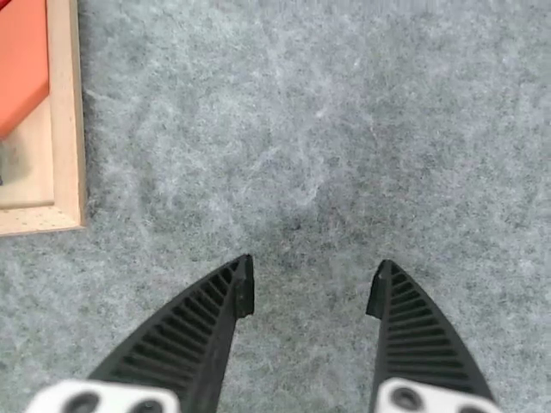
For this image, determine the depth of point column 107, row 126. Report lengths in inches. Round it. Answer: About 7 inches.
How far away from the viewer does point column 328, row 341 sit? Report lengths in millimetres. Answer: I'd estimate 168 millimetres.
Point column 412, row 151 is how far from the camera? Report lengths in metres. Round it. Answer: 0.19 metres, roughly.
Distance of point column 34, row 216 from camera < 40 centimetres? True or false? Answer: true
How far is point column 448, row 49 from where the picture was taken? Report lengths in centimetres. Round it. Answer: Looks like 19 centimetres.
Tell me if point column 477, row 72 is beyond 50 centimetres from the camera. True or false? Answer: false
